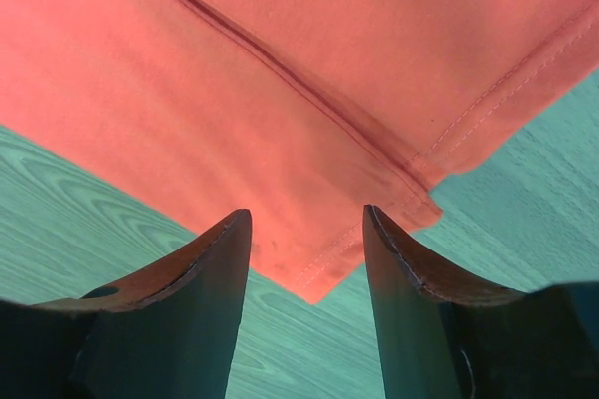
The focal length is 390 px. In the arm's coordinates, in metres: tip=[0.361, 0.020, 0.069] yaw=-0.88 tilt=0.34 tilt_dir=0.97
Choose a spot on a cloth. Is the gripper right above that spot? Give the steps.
Cloth: pixel (300, 74)
Going straight down, the gripper lands at: (316, 159)
Error right in the picture ≈ -0.005 m
Error up in the picture ≈ 0.041 m
Picture right, in the arm's axes = (cos(yaw), sin(yaw)) = (cos(-0.88), sin(-0.88)) = (0.637, -0.771)
Picture up, in the arm's axes = (-sin(yaw), cos(yaw)) = (0.771, 0.637)
Move = error right · picture right + error up · picture up = -0.005 · (0.637, -0.771) + 0.041 · (0.771, 0.637) = (0.028, 0.030) m
Target = tip + move = (0.361, 0.020) + (0.028, 0.030) = (0.389, 0.050) m
Distance to move = √(0.028² + 0.030²) = 0.041 m
Lined up (within 0.02 m)? 0.041 ≥ 0.02, so no
